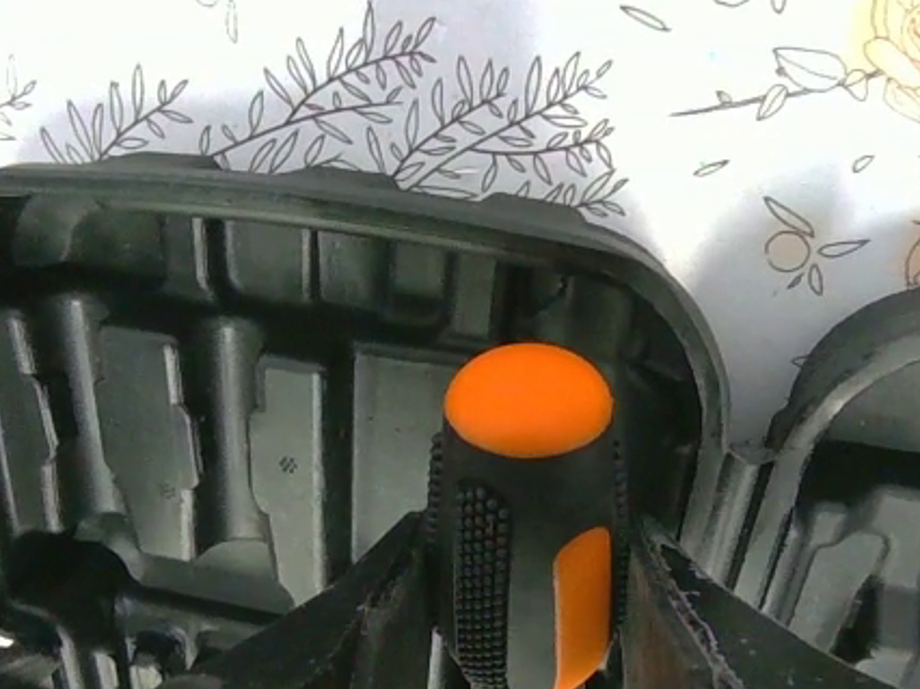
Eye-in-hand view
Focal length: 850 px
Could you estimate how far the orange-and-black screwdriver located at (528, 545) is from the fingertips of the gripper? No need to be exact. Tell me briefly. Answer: Around 3 cm to the orange-and-black screwdriver.
